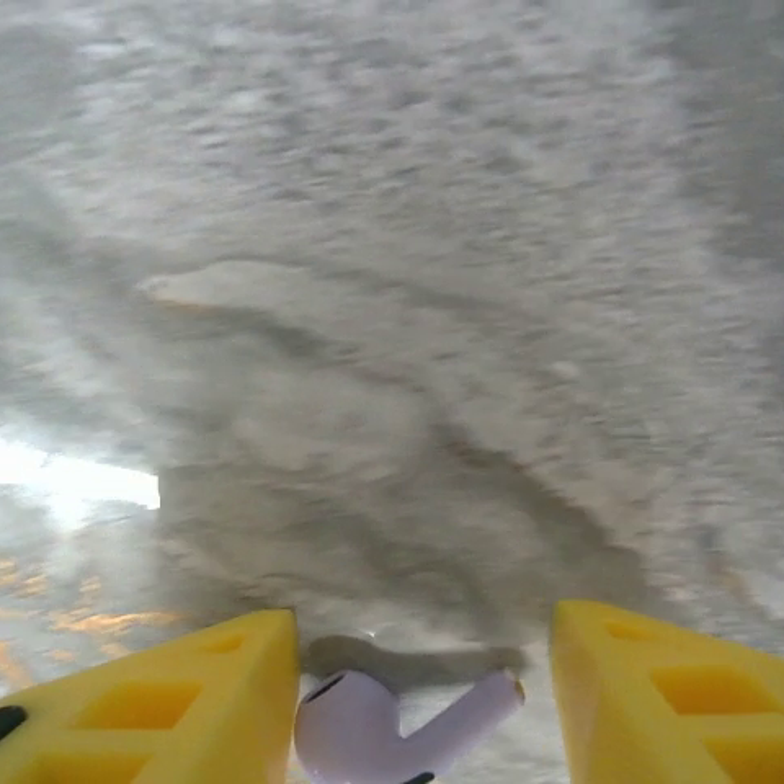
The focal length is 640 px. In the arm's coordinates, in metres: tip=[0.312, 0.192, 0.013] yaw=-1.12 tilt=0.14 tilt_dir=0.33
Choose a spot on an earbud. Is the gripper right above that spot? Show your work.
Earbud: at (347, 722)
Where the gripper would land: (424, 632)
Gap right in the picture ≈ -0.012 m
Gap up in the picture ≈ -0.011 m
Picture right, in the arm's axes = (cos(yaw), sin(yaw)) = (cos(-1.12), sin(-1.12)) = (0.436, -0.900)
Picture up, in the arm's axes = (-sin(yaw), cos(yaw)) = (0.900, 0.436)
Move = gap right · picture right + gap up · picture up = -0.012 · (0.436, -0.900) + (-0.011) · (0.900, 0.436) = (-0.015, 0.006) m
New position = tip + move = (0.312, 0.192) + (-0.015, 0.006) = (0.297, 0.198) m
Distance to move = √((-0.015)² + 0.006²) = 0.016 m
Lined up (within 0.02 m)? 0.016 < 0.02, so yes
